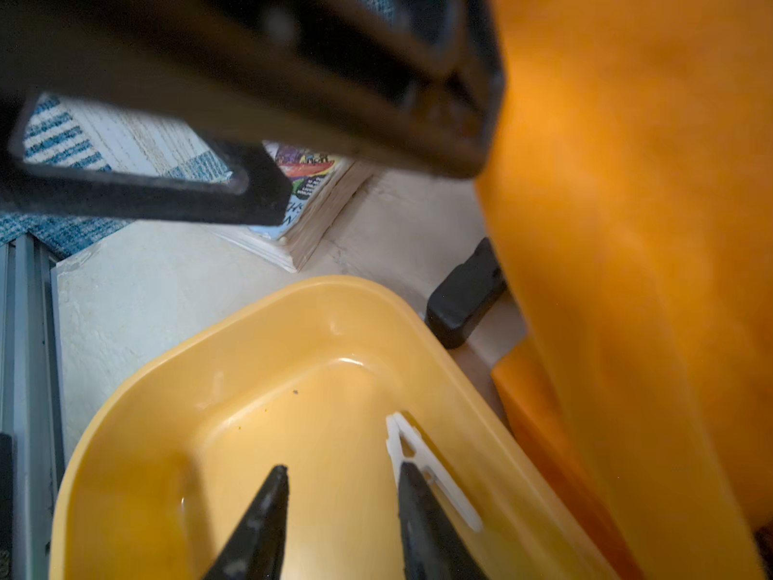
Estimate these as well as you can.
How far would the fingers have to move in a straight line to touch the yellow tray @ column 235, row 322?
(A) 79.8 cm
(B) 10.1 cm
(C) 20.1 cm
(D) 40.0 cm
(B)

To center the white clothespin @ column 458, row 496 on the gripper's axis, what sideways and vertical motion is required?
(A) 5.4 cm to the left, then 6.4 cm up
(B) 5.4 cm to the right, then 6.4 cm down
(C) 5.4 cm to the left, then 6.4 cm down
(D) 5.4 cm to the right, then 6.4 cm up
(B)

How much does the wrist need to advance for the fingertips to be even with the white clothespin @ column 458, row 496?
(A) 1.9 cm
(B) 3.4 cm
(B)

